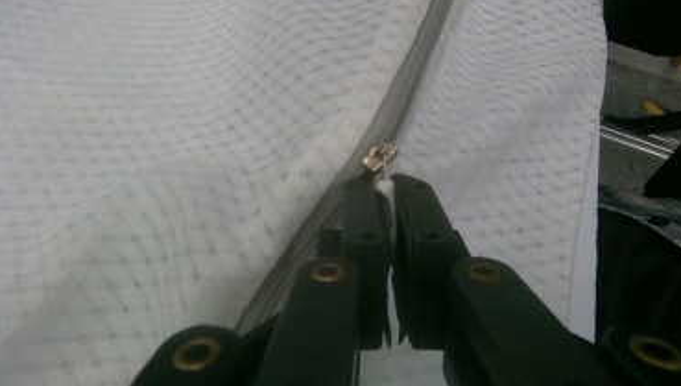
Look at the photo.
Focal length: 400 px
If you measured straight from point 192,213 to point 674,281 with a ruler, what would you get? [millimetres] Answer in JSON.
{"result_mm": 258}
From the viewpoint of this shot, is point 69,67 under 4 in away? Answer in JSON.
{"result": false}
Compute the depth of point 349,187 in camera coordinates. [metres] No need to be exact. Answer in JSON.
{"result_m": 0.10}
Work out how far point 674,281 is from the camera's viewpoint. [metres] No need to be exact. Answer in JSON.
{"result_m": 0.22}
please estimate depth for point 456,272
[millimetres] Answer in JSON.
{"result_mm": 69}
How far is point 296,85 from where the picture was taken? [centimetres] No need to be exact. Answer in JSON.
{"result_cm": 15}
